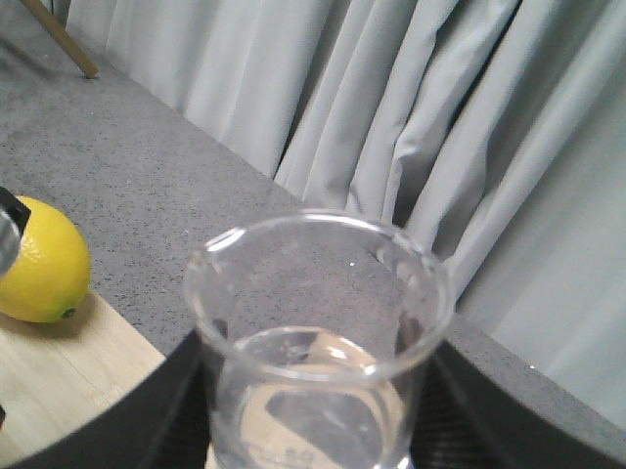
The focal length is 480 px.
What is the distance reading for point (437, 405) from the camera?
0.260 ft

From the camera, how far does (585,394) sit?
502 mm

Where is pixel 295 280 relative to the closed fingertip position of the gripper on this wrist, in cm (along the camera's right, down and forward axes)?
(-0.6, -1.6, 1.4)

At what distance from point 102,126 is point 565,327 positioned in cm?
58.3

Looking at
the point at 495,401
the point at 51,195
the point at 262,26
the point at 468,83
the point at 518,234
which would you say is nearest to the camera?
the point at 495,401

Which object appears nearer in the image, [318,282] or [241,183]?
[318,282]

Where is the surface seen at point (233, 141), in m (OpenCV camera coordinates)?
(-0.119, -0.119, 0.688)

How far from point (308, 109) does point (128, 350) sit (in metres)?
0.400

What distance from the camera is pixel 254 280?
0.123m

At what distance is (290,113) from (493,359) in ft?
1.263

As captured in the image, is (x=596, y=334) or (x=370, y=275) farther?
(x=596, y=334)

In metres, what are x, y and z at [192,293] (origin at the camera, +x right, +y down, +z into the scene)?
(-0.026, 0.015, 0.102)

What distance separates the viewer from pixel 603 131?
1.515 feet

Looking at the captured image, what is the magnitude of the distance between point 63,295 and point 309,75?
435mm

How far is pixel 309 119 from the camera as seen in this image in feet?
1.988

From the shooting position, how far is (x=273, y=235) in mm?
122

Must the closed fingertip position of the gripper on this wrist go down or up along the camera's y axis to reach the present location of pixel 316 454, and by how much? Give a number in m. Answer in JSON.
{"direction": "down", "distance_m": 0.018}

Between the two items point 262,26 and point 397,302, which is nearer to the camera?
point 397,302

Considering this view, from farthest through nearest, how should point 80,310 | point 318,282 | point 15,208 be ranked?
point 80,310 > point 15,208 > point 318,282

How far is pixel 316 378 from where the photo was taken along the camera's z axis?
3.32 inches

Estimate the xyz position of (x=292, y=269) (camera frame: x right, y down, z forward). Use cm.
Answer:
(-0.6, 1.2, 12.9)

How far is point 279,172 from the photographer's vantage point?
66.5 centimetres

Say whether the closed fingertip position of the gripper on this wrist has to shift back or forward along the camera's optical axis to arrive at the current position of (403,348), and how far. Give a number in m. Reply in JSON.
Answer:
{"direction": "back", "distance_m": 0.021}

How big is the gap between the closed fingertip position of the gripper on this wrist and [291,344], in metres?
0.019

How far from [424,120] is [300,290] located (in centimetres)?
40.7

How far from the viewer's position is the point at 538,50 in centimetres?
45.5

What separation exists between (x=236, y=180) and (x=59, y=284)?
35.3cm
